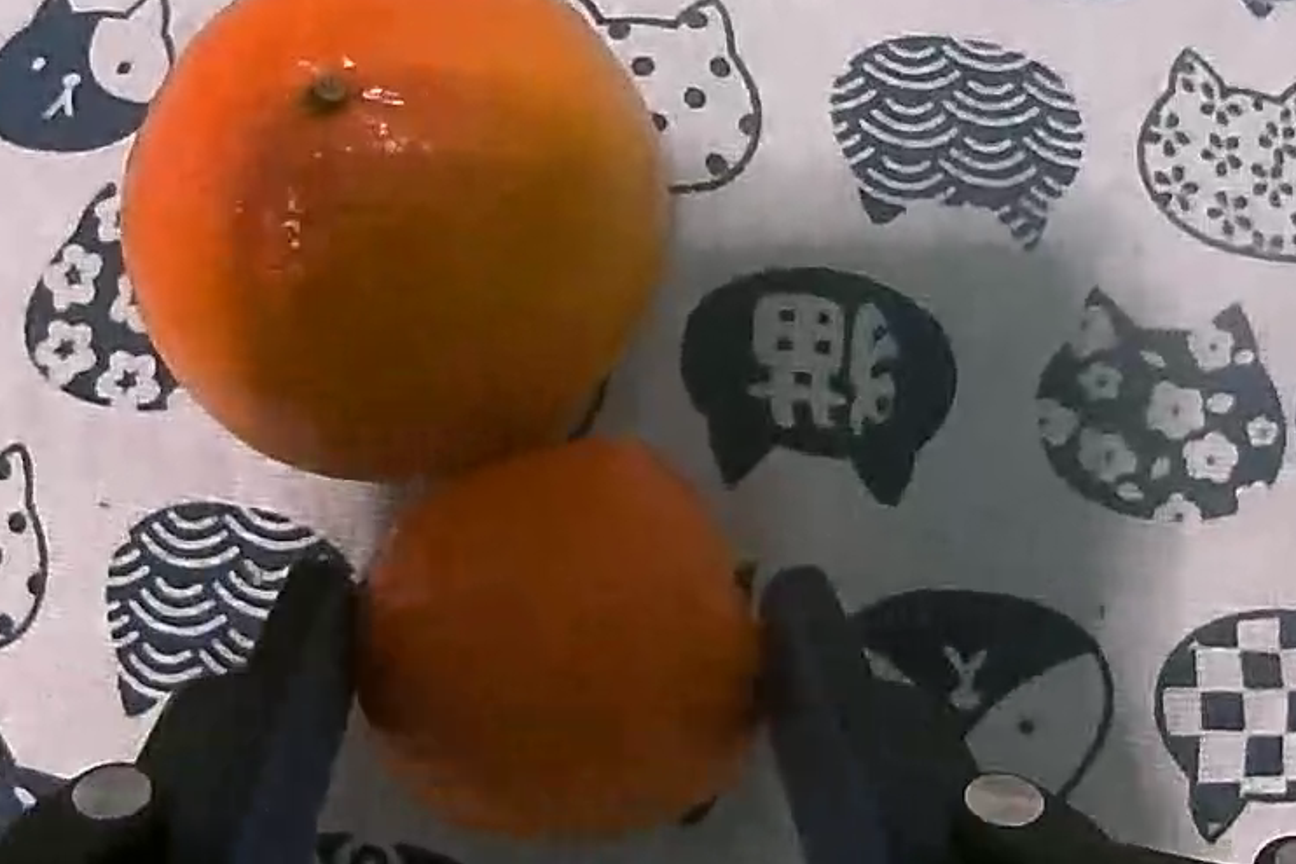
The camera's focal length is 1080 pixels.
how wide is the smaller orange seen at (561, 643), more than 0.025 metres?
Yes
Can you tell me whether the cat-print tablecloth seen at (1120, 278) or the larger orange seen at (393, 208) is closer to the camera?
larger orange
